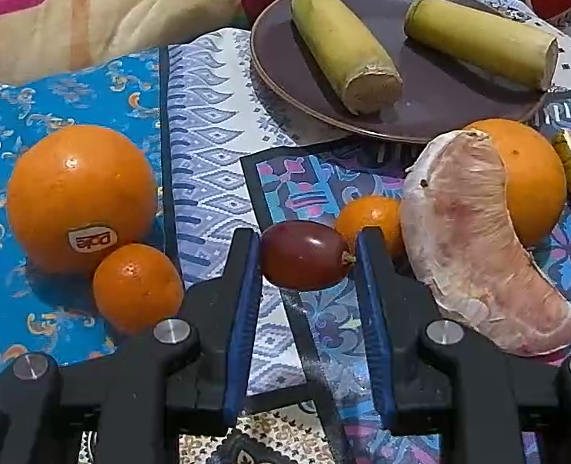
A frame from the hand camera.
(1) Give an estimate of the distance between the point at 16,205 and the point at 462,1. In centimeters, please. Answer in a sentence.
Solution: I get 32.9 centimetres.
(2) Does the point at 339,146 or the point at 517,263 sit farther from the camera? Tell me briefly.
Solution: Looks like the point at 339,146.
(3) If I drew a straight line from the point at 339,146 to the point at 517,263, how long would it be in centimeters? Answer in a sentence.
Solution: I get 11.7 centimetres.
